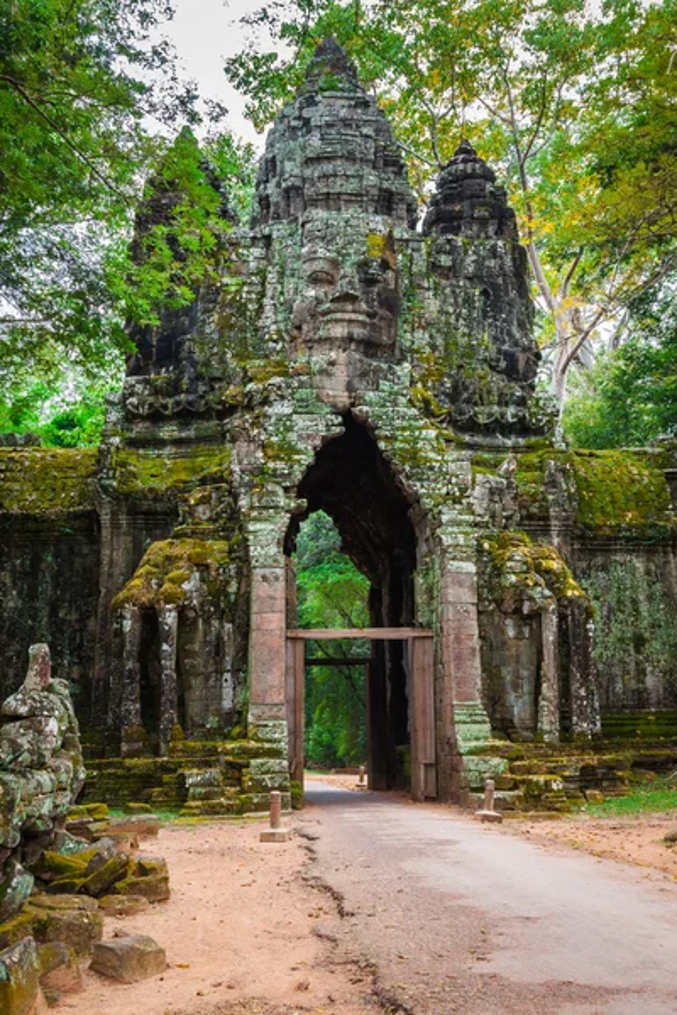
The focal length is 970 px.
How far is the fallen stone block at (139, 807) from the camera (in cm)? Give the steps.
Edges: (122, 809), (152, 810)
True size ≈ 38.5 cm
Size in the image = √((152 − 122)² + (810 − 809)²) = 30 px
Distance from the camera = focal length × true size / size in the image = 970 × 38.5 / 30 = 1244.8 cm
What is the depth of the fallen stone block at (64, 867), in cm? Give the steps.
Edges: (35, 867), (86, 868)
True size ≈ 34.2 cm
Size in the image = √((86 − 35)² + (868 − 867)²) = 51 px
Distance from the camera = focal length × true size / size in the image = 970 × 34.2 / 51 = 650.5 cm
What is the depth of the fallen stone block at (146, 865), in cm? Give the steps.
Edges: (130, 866), (167, 866)
True size ≈ 27.8 cm
Size in the image = 167 − 130 = 37 px
Distance from the camera = focal length × true size / size in the image = 970 × 27.8 / 37 = 728.8 cm
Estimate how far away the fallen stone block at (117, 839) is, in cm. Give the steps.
Edges: (99, 837), (139, 842)
True size ≈ 35.5 cm
Size in the image = √((139 − 99)² + (842 − 837)²) = 40 px
Distance from the camera = focal length × true size / size in the image = 970 × 35.5 / 40 = 860.9 cm
